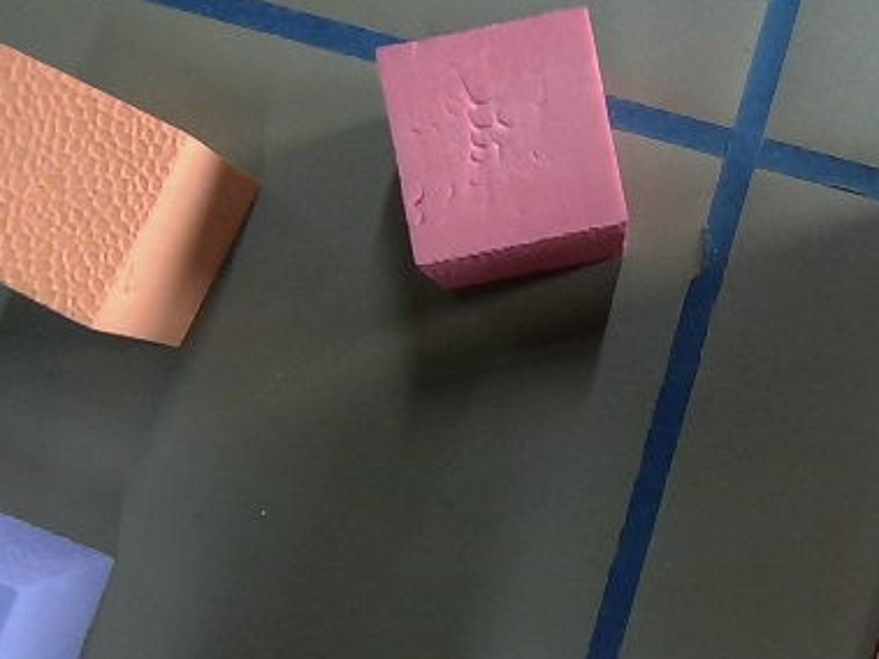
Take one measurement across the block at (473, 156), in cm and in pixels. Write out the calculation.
Actual span ≈ 5.9 cm
Opposite edges: (399, 171), (609, 130)
Span in the image = sqrt((609 - 399)^2 + (171 - 130)^2) = 214 px
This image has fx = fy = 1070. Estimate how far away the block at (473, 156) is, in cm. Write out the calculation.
Depth = focal length * actual span / span in the image = 1070 * 5.9 / 214 = 29.5 cm
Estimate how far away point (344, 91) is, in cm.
35.5
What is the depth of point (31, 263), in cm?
29.3
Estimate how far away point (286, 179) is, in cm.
35.4
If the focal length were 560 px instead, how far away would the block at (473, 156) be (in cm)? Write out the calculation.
Depth = focal length * actual span / span in the image = 560 * 5.9 / 214 = 15.4 cm
